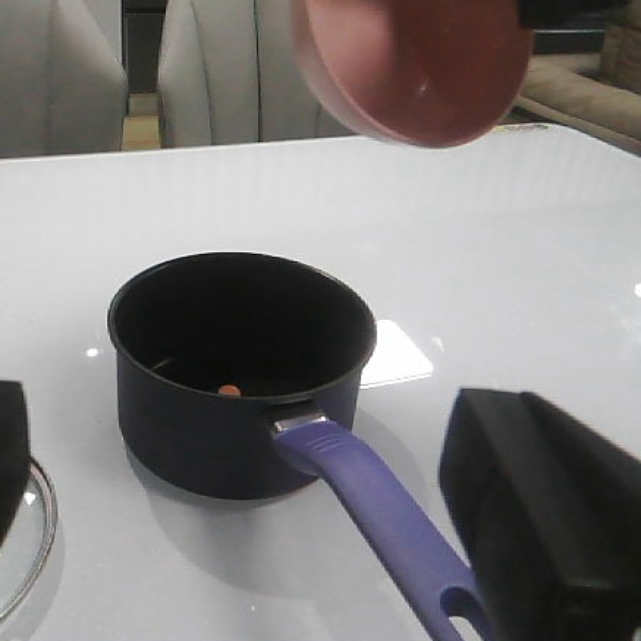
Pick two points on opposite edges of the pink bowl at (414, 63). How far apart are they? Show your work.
Real size ~ 12.1 cm
Edge pixels: (297, 46), (531, 46)
Size in the image = 531 - 297 = 234 px
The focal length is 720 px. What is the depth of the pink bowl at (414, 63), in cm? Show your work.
Distance from the camera = focal length * real size / size in the image = 720 * 12.1 / 234 = 37.2 cm
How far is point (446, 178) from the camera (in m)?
0.93
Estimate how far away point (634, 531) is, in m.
0.07
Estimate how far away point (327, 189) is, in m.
0.88
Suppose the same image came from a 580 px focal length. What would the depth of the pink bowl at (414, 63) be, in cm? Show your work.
Distance from the camera = focal length * real size / size in the image = 580 * 12.1 / 234 = 30.0 cm
